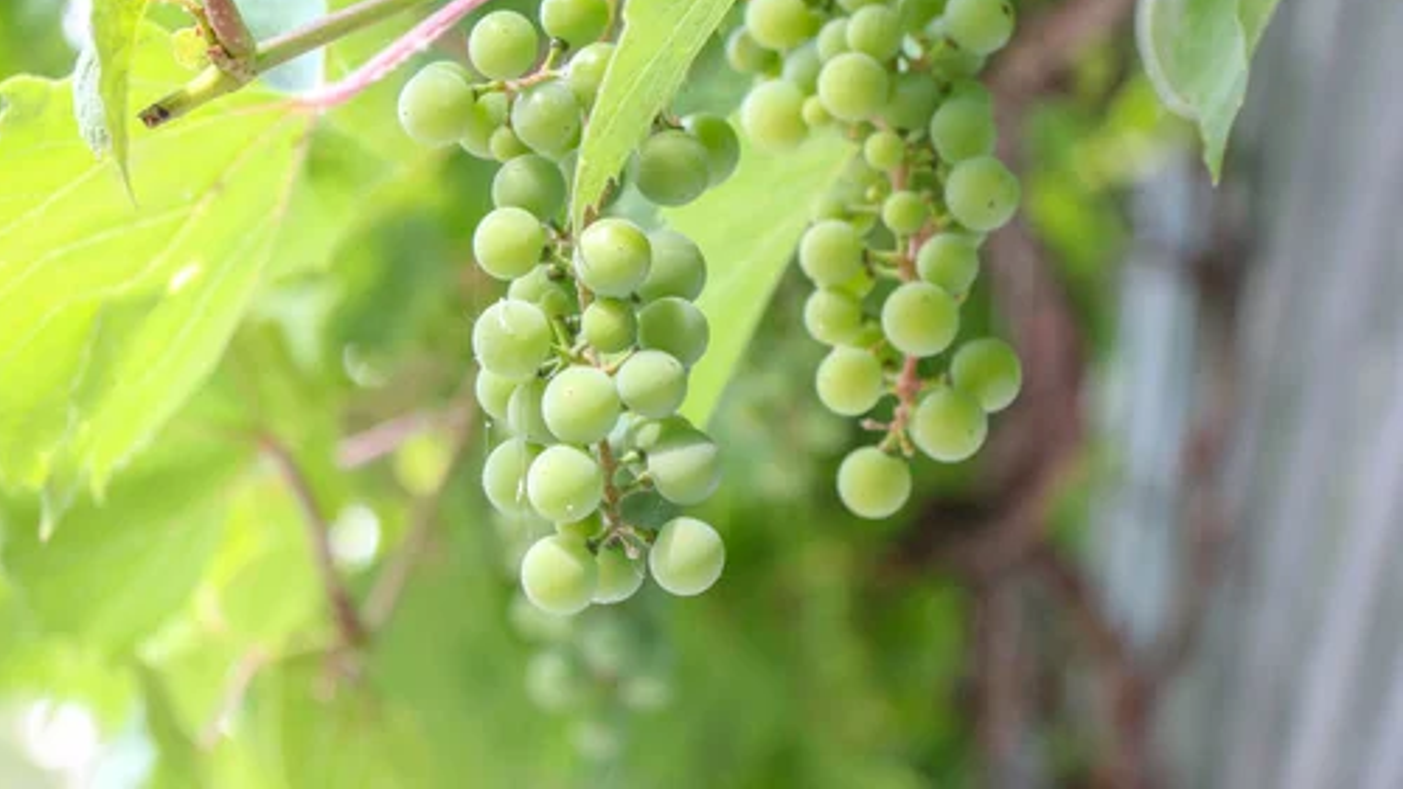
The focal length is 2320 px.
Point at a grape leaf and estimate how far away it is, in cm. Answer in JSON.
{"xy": [750, 248], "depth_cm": 42.2}
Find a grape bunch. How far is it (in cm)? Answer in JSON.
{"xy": [913, 144], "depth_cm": 38.9}
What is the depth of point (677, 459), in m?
0.336
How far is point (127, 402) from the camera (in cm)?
43.3
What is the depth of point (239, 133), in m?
0.417
